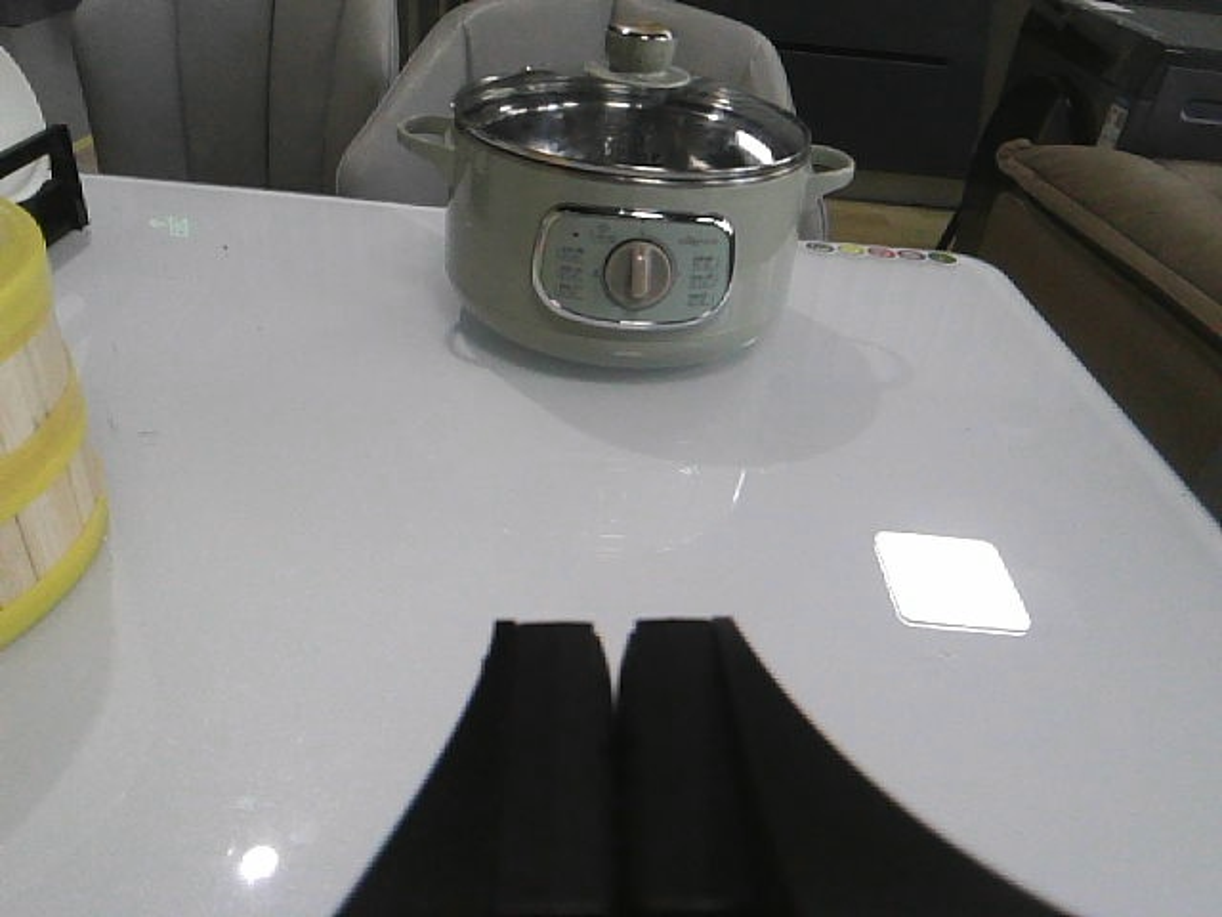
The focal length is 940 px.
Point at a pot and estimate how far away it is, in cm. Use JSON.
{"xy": [625, 209], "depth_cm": 54.0}
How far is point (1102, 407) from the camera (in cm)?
65.0
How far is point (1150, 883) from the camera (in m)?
0.343
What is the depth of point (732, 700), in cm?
9.9
